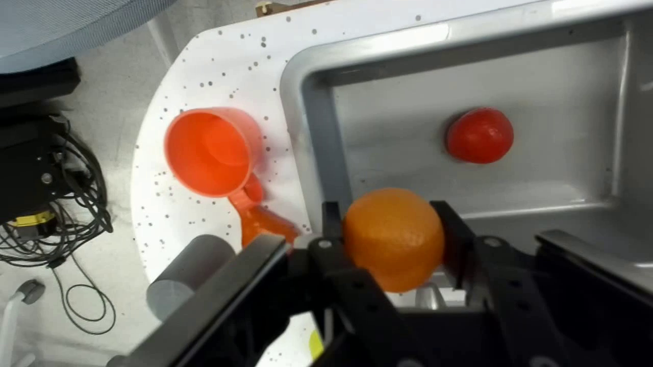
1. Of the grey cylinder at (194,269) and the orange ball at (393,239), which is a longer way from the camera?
The grey cylinder
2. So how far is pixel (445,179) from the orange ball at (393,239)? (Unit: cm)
17.5 centimetres
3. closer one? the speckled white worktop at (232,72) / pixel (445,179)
The speckled white worktop at (232,72)
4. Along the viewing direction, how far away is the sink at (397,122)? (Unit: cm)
28.9 centimetres
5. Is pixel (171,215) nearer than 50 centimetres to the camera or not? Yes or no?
Yes
